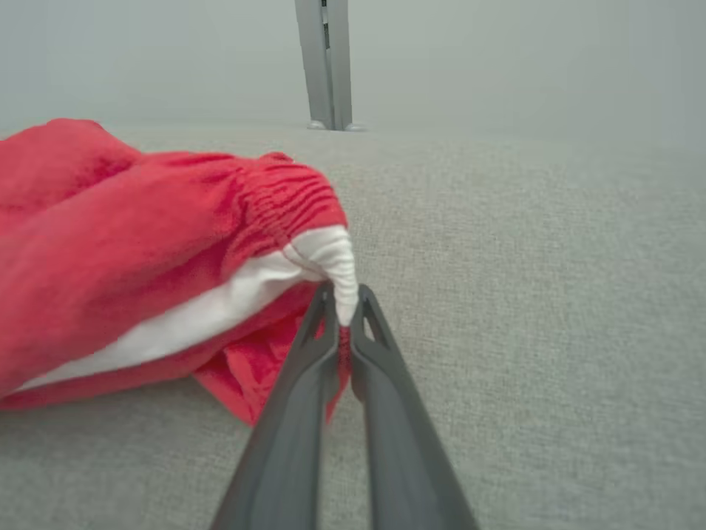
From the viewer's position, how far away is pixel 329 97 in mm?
602

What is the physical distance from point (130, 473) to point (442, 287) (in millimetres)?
163

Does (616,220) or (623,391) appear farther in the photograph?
(616,220)

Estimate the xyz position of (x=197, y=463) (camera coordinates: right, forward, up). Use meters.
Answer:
(-0.062, 0.140, -0.079)

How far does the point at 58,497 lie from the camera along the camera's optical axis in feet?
0.433

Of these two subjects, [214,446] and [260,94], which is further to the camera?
[260,94]

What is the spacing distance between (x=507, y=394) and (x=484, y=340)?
0.026m

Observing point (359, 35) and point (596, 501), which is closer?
point (596, 501)

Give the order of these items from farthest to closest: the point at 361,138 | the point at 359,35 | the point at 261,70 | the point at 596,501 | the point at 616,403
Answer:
1. the point at 261,70
2. the point at 359,35
3. the point at 361,138
4. the point at 616,403
5. the point at 596,501

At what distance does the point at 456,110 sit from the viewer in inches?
22.72

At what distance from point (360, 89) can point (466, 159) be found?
0.361 metres

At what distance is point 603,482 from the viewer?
0.136 m

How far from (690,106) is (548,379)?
0.582 meters

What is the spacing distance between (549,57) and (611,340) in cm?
48.1

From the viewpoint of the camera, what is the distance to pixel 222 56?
1.903 ft

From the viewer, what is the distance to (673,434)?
0.147 m

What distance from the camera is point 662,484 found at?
13.5cm

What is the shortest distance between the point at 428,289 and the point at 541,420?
7.6 centimetres

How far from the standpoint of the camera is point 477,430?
0.487ft

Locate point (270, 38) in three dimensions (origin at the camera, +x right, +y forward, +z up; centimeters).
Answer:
(-12.6, 55.1, 35.0)

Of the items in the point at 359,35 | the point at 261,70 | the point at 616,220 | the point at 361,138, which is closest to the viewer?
the point at 616,220

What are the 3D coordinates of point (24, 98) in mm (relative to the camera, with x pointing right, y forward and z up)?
(-680, 691, 345)

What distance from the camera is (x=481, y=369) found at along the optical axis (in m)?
0.165
